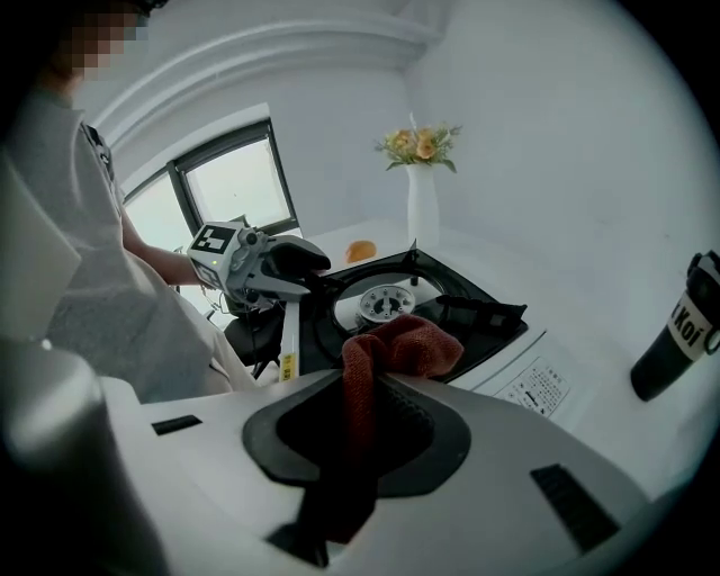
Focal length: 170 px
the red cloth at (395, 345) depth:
11 centimetres
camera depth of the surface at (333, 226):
129 centimetres
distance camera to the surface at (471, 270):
36 centimetres
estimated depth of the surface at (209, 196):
109 centimetres
